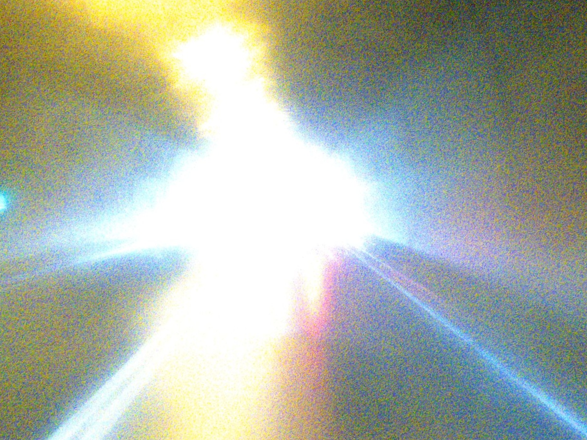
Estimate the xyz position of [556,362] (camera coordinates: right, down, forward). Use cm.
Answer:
(230, 118, 677)

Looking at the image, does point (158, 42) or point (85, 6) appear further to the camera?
point (158, 42)

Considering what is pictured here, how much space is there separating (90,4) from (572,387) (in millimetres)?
11329

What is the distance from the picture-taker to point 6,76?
17.5m

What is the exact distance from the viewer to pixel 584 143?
33.1 ft

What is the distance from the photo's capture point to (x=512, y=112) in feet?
43.9

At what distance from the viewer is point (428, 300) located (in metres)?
12.3

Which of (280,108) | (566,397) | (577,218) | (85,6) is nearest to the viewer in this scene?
(566,397)

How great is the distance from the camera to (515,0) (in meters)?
11.5

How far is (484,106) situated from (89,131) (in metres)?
14.8

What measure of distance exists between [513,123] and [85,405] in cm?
916

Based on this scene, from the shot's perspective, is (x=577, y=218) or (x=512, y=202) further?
(x=512, y=202)

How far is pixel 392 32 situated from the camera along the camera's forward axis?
1682 centimetres

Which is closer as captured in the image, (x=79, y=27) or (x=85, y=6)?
(x=85, y=6)

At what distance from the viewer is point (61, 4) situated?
14176 millimetres

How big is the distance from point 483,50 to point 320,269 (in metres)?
12.6

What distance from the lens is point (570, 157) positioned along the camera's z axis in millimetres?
10721

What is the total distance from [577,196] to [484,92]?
4.64 meters

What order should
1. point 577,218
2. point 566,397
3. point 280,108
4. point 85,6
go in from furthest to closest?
point 280,108
point 85,6
point 577,218
point 566,397

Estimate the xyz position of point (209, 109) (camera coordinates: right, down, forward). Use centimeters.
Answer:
(-345, -434, 3210)

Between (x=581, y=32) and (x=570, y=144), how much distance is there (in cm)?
155

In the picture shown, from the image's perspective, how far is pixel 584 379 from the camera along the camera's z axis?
6394mm

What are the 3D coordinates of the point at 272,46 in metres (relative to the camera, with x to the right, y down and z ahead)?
(-0.50, -3.97, 18.54)
